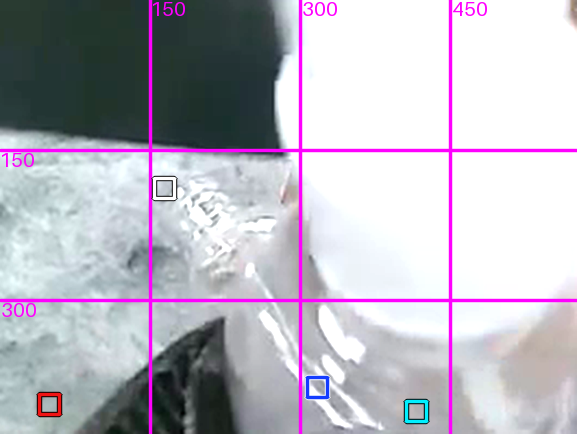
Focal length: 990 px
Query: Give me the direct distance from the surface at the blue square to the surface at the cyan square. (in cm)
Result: The distance from the surface at the blue square to the surface at the cyan square is 1.2 cm.
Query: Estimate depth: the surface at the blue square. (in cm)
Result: The depth of the surface at the blue square is 10.8 cm.
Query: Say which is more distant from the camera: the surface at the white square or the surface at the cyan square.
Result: Of the surface at the white square and the surface at the cyan square, the one farther from the camera is the surface at the white square.
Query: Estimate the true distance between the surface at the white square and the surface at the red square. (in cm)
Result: The direct distance between the surface at the white square and the surface at the red square works out to 8.3 cm.
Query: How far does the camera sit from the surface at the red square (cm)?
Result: In this image, the depth of the surface at the red square is roughly 25.9 cm.
